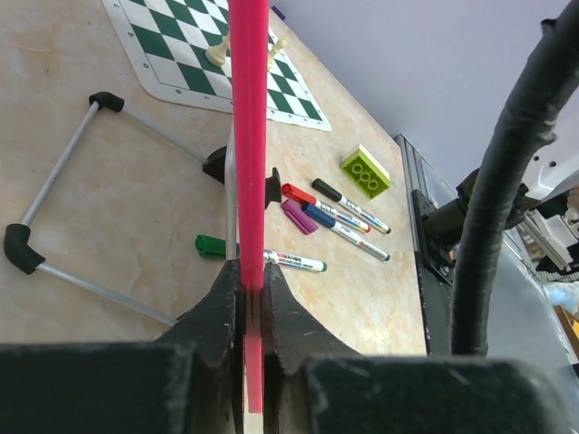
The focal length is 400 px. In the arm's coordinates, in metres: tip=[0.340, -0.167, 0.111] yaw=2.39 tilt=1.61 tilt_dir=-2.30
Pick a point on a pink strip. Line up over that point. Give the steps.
Pink strip: at (241, 27)
Spot straight below the gripper: (135, 363)
Offset right in the picture ≈ -0.059 m (measured parallel to the ground, though from here the point appears right of the landing spot)
Offset up in the picture ≈ -0.019 m (measured parallel to the ground, though from here the point appears above the landing spot)
Picture right, in the arm's axes = (cos(yaw), sin(yaw)) = (cos(2.39), sin(2.39)) = (-0.731, 0.683)
Picture up, in the arm's axes = (-sin(yaw), cos(yaw)) = (-0.683, -0.731)
Move = offset right * picture right + offset up * picture up = -0.059 * (-0.731, 0.683) + (-0.019) * (-0.683, -0.731) = (0.056, -0.026) m
Target = tip + move = (0.340, -0.167) + (0.056, -0.026) = (0.396, -0.193) m
Distance to move = sqrt(0.056^2 + (-0.026)^2) = 0.062 m
Lined up already (within 0.02 m)? 0.062 >= 0.02, so no
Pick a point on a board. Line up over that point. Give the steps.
Board: at (168, 30)
Spot straight below the gripper: (135, 363)
Offset right in the picture ≈ -0.042 m (measured parallel to the ground, though from here the point appears right of the landing spot)
Offset up in the picture ≈ 0.348 m
Picture right, in the arm's axes = (cos(yaw), sin(yaw)) = (cos(2.39), sin(2.39)) = (-0.731, 0.683)
Picture up, in the arm's axes = (-sin(yaw), cos(yaw)) = (-0.683, -0.731)
Move = offset right * picture right + offset up * picture up = -0.042 * (-0.731, 0.683) + 0.348 * (-0.683, -0.731) = (-0.207, -0.283) m
Target = tip + move = (0.340, -0.167) + (-0.207, -0.283) = (0.133, -0.450) m
Distance to move = sqrt((-0.207)^2 + (-0.283)^2) = 0.351 m
Lined up already (within 0.02 m)? 0.351 >= 0.02, so no
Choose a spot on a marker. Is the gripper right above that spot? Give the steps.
Marker: at (318, 184)
Spot straight below the gripper: (135, 363)
Offset right in the picture ≈ 0.168 m
Offset up in the picture ≈ 0.250 m
Picture right, in the arm's axes = (cos(yaw), sin(yaw)) = (cos(2.39), sin(2.39)) = (-0.731, 0.683)
Picture up, in the arm's axes = (-sin(yaw), cos(yaw)) = (-0.683, -0.731)
Move = offset right * picture right + offset up * picture up = 0.168 * (-0.731, 0.683) + 0.250 * (-0.683, -0.731) = (-0.294, -0.068) m
Target = tip + move = (0.340, -0.167) + (-0.294, -0.068) = (0.046, -0.235) m
Distance to move = sqrt((-0.294)^2 + (-0.068)^2) = 0.302 m
Lined up (within 0.02 m)? 0.302 >= 0.02, so no
